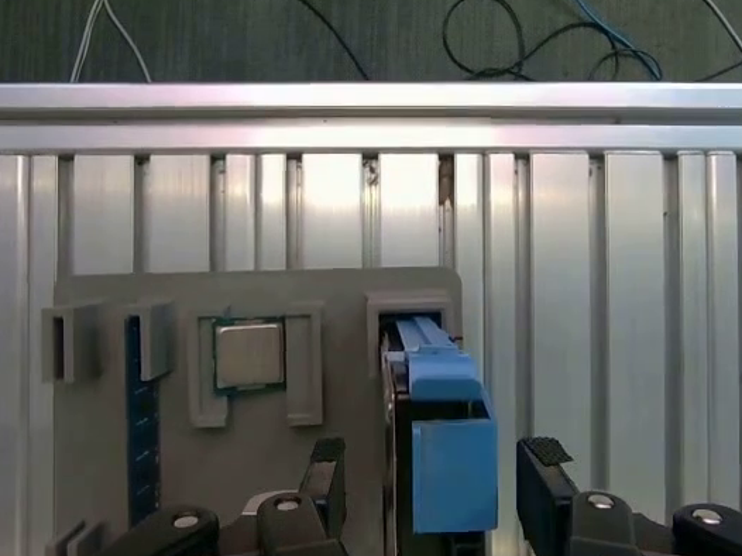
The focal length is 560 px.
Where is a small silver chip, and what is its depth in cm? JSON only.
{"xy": [248, 347], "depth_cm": 27.3}
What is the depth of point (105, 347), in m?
0.280
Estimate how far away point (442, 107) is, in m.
0.293
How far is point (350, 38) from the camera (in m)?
1.137
